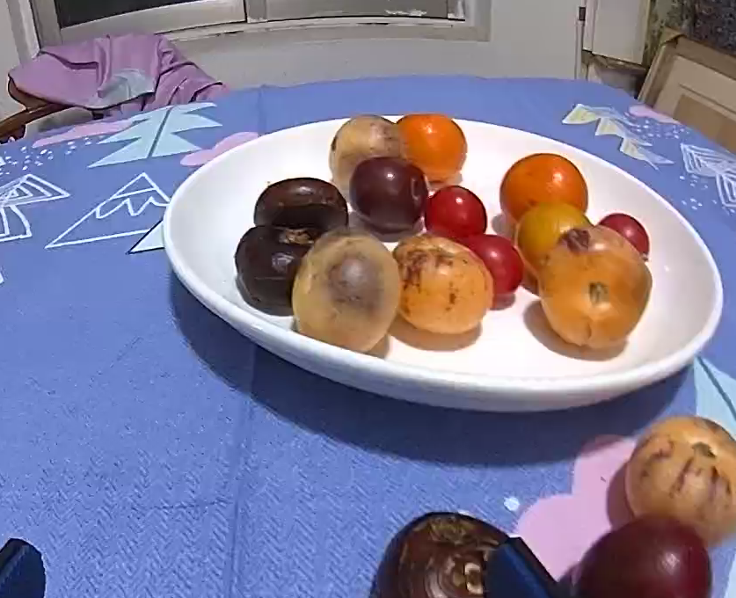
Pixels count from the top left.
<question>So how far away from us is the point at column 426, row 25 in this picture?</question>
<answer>About 129.7 cm</answer>
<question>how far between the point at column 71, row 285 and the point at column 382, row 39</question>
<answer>About 124.1 cm</answer>
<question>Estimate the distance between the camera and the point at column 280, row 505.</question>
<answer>About 15.0 cm</answer>
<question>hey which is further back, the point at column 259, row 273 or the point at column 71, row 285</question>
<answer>The point at column 71, row 285</answer>
